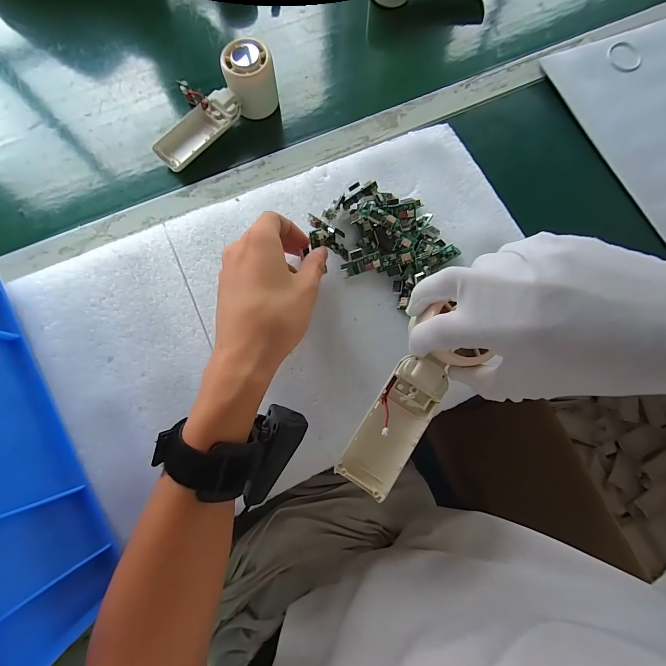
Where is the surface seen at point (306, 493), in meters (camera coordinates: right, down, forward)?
(-0.032, 0.194, 0.385)

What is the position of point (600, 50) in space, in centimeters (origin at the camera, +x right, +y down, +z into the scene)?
(35.1, -37.1, 41.8)

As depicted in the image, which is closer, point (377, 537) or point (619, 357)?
point (619, 357)

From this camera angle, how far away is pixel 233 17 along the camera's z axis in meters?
0.489

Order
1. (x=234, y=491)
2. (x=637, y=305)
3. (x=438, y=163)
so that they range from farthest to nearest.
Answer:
1. (x=438, y=163)
2. (x=234, y=491)
3. (x=637, y=305)

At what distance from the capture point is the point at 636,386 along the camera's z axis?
0.163 meters

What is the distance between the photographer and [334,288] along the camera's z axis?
0.992 feet

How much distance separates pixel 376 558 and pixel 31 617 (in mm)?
266

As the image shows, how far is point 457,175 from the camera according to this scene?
345 mm

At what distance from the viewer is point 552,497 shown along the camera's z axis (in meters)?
0.425

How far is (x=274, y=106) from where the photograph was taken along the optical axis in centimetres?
38.9

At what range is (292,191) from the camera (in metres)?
0.329

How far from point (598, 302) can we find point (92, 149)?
1.697ft

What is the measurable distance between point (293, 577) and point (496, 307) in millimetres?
354

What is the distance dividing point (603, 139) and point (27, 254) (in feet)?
2.269

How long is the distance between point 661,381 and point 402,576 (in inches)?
10.26

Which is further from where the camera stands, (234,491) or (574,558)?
(574,558)

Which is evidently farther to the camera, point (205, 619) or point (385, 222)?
point (385, 222)

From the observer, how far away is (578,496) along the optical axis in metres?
0.399

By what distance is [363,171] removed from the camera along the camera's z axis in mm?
340

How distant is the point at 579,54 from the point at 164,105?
541mm

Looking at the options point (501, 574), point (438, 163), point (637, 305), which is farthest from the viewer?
point (438, 163)

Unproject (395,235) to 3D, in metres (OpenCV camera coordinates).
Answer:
(0.058, -0.092, 0.298)
